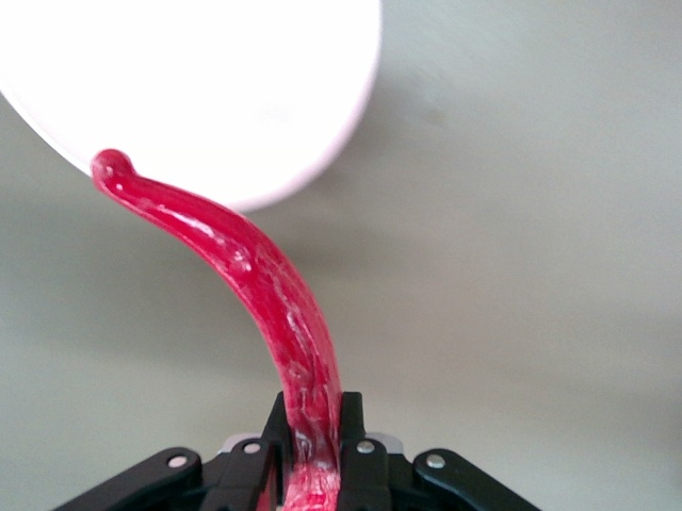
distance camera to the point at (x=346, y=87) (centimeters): 22.4
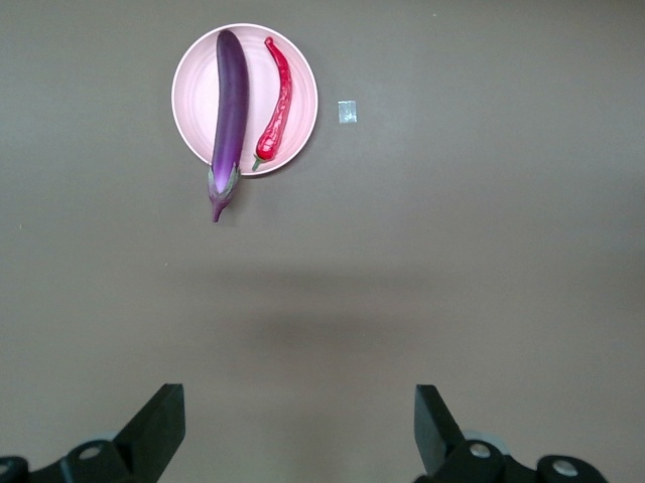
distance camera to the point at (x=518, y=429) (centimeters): 61.8
